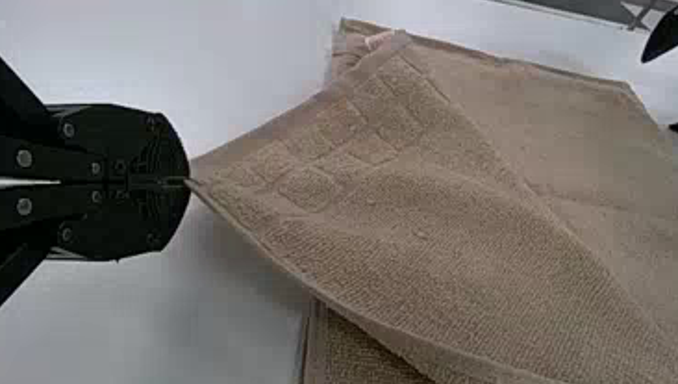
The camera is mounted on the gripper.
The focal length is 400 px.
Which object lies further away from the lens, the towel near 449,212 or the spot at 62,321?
the towel near 449,212
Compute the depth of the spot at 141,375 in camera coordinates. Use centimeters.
17.1 centimeters
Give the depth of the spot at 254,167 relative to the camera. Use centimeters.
26.1 centimeters
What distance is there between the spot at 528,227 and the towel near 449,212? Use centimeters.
5.5 centimeters
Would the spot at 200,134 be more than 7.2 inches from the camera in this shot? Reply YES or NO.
YES
